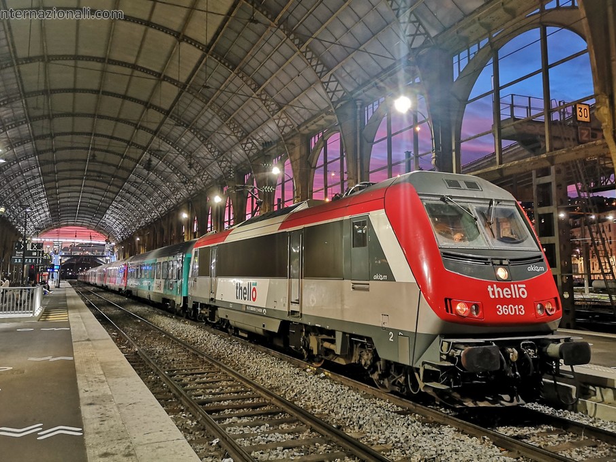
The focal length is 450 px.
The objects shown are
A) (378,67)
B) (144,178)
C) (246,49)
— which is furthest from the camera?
(144,178)

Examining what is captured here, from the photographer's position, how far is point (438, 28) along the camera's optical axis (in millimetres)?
17607

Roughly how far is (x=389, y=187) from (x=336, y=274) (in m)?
2.03

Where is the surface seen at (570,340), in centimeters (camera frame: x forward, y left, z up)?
(626, -359, -150)

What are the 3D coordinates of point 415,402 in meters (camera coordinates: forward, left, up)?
(7.19, -1.70, -2.72)

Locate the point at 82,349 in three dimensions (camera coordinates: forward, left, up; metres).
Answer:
(11.55, 5.88, -3.09)

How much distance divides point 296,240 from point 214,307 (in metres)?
7.48

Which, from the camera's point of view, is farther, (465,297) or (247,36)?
(247,36)

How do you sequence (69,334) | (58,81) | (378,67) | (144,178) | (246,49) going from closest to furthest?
(69,334) < (378,67) < (246,49) < (58,81) < (144,178)

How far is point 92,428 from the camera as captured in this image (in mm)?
5522

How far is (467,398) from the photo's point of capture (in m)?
6.04

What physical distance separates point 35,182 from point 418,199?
61.1m

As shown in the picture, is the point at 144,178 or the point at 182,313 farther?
the point at 144,178

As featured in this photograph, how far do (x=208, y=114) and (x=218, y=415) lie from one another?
1147 inches

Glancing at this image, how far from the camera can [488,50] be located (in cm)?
1632

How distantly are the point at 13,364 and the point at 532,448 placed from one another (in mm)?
10065

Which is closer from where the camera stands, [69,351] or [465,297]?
[465,297]

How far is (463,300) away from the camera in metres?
6.05

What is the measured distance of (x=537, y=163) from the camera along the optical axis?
14088 mm

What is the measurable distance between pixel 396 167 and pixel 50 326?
624 inches

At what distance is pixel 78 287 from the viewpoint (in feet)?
227

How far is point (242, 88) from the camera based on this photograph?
28122 millimetres

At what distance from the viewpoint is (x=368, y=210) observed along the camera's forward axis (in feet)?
24.7
